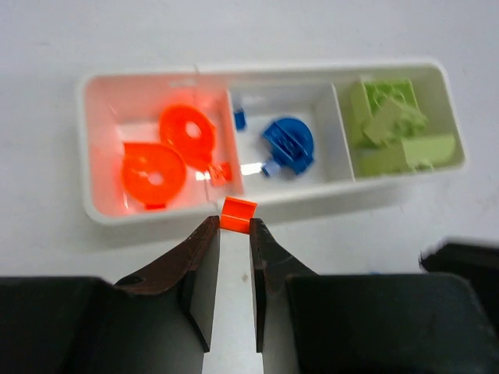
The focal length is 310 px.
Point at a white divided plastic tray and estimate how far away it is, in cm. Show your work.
Location: (122, 105)
Opposite edges: (80, 146), (460, 137)
Apparent size = sqrt((460 - 80)^2 + (146 - 137)^2) = 380 px
Physical size ≈ 27.2 cm
Depth = focal length * physical size / apparent size = 310 * 27.2 / 380 = 22.2 cm
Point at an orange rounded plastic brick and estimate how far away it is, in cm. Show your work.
Location: (153, 169)
Opposite edges: (121, 175), (185, 175)
Apparent size = 185 - 121 = 64 px
Physical size ≈ 4.6 cm
Depth = focal length * physical size / apparent size = 310 * 4.6 / 64 = 22.3 cm
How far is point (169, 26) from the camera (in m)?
0.271
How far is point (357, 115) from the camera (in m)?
0.255
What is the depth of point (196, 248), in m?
0.101
